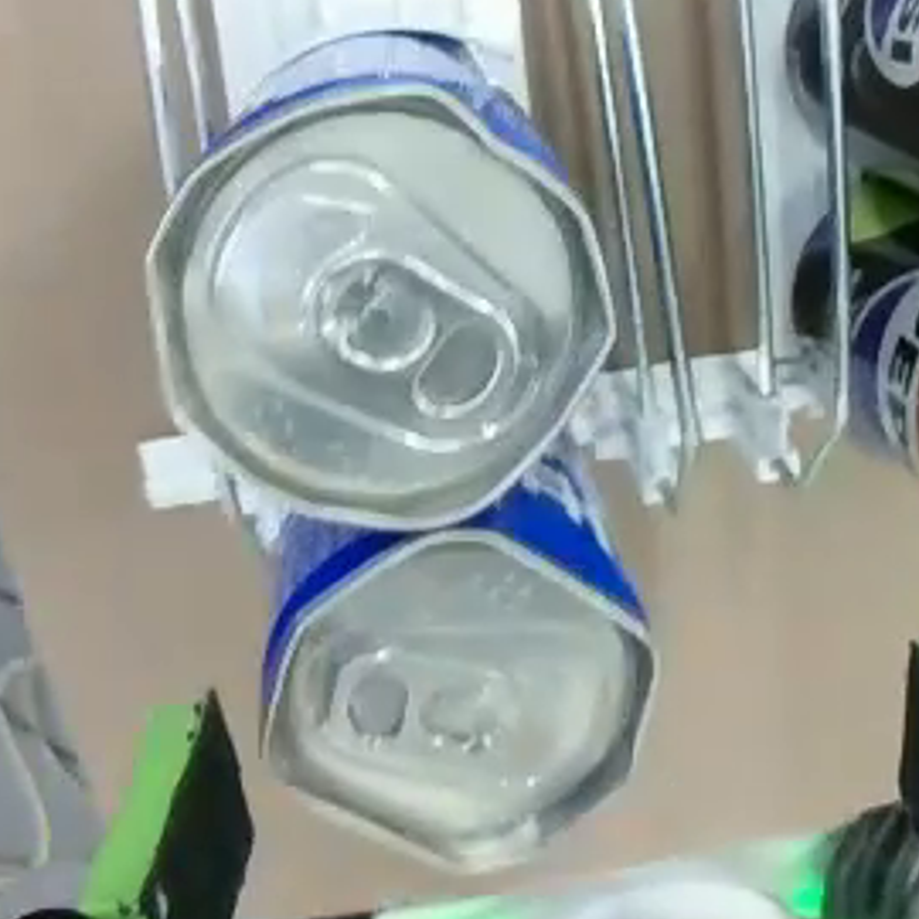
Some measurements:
Would a 30 mm slot accommodate the blue can @ x=457, y=672 widthwise?
Answer: no
what depth is the blue can @ x=457, y=672 at
Answer: 150 mm
